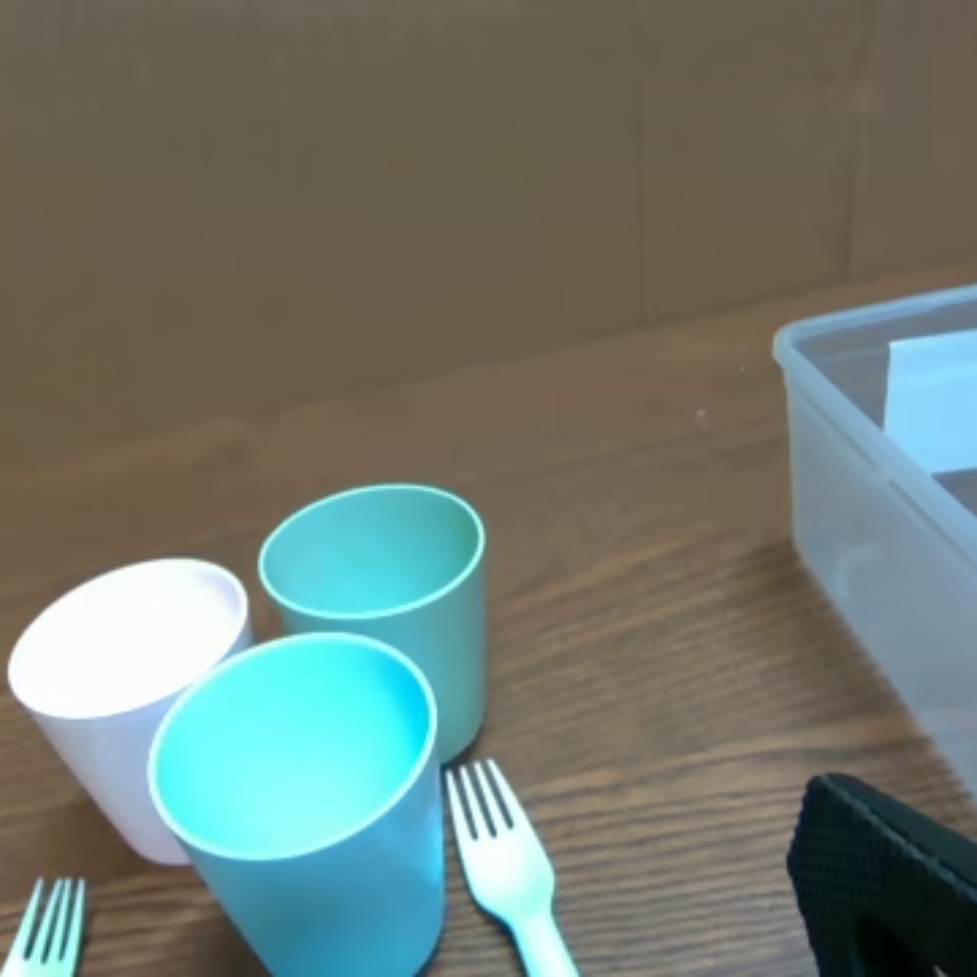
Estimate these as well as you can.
> In this picture, how far from the camera is the cup at [128, 639] (meters)? Number only.
0.304
> Find the left/right offset of the cup at [128, 639] relative to the tips of the gripper. Give it in meters.
left by 0.082
